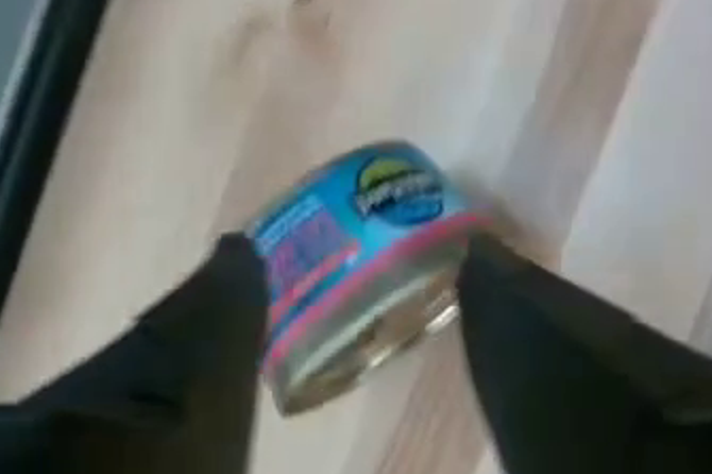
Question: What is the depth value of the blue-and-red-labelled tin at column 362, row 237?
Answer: 7.0 inches.

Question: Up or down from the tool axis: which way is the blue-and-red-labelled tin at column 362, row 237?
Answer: Down.

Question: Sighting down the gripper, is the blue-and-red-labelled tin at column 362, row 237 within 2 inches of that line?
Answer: Yes.

